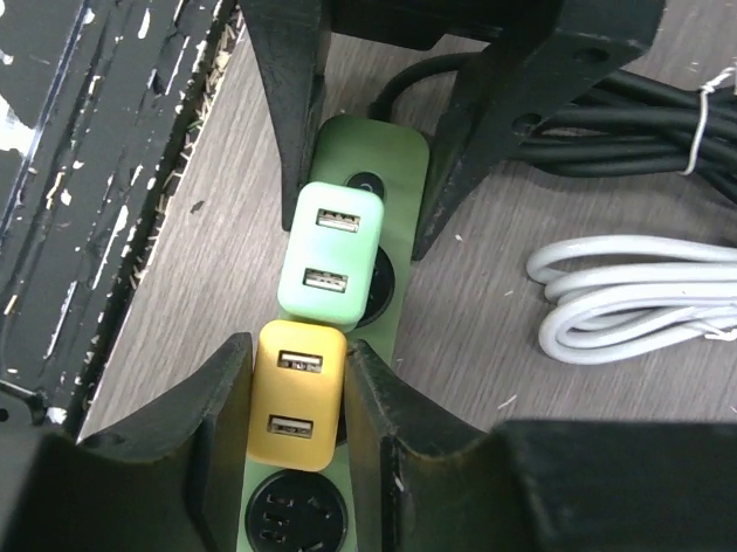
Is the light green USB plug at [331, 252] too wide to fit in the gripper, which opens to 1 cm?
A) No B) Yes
B)
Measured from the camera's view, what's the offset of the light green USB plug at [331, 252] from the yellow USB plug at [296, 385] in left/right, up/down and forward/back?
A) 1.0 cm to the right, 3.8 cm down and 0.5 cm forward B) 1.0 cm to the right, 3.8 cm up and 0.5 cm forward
B)
